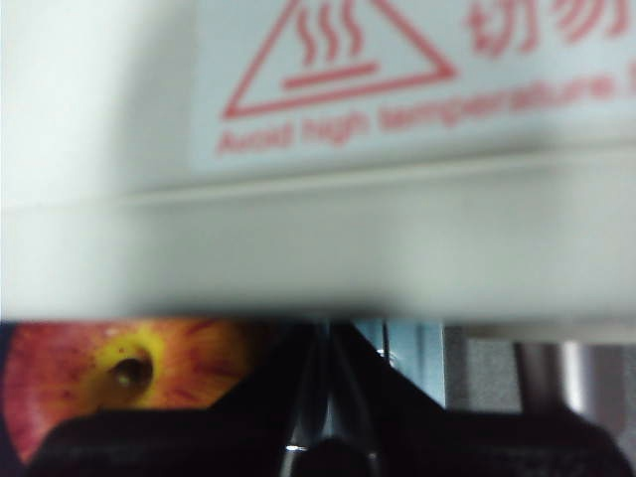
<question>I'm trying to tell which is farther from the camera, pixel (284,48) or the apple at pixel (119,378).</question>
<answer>the apple at pixel (119,378)</answer>
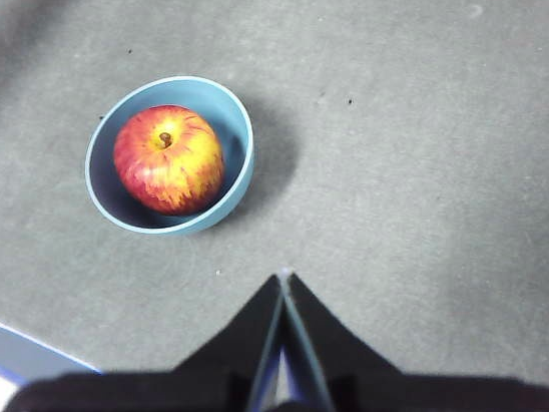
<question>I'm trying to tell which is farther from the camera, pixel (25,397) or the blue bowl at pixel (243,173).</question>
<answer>the blue bowl at pixel (243,173)</answer>
